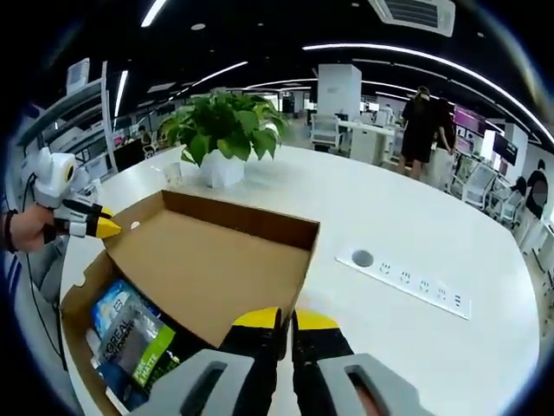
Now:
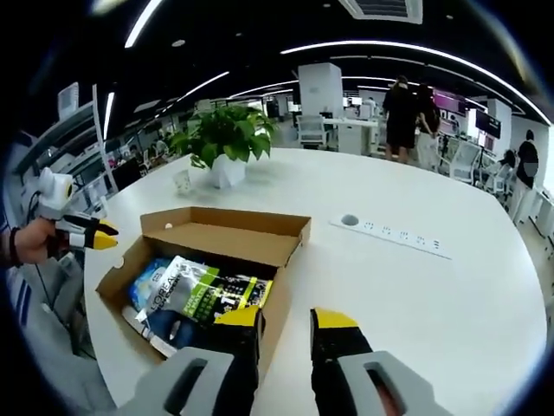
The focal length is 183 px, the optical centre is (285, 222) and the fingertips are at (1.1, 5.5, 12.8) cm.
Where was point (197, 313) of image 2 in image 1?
[149, 383]
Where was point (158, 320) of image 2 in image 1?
[111, 372]
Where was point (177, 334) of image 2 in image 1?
[130, 398]
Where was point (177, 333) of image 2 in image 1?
[129, 396]
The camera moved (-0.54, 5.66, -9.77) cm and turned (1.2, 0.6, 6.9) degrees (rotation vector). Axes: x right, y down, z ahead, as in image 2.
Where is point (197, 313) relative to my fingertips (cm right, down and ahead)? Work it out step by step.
Same point in image 1: (149, 383)
Lens distortion: too large to triangulate
Depth by eye ≈ 16.8 cm
Right of the camera ≈ -9.6 cm
Down from the camera ≈ 9.9 cm
Offset = (right, down, depth) − fingertips = (-9.6, 9.9, 16.8) − (1.1, 5.5, 12.8) = (-10.7, 4.4, 4.0) cm
Between the fingers? no
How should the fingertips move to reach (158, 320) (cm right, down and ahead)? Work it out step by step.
Same point in image 1: (111, 372)
Lens distortion: too large to triangulate
Depth by eye ≈ 15.8 cm
Right of the camera ≈ -15.1 cm
Down from the camera ≈ 11.6 cm
Offset = (right, down, depth) − fingertips = (-15.1, 11.6, 15.8) − (1.1, 5.5, 12.8) = (-16.2, 6.1, 3.0) cm
Between the fingers? no
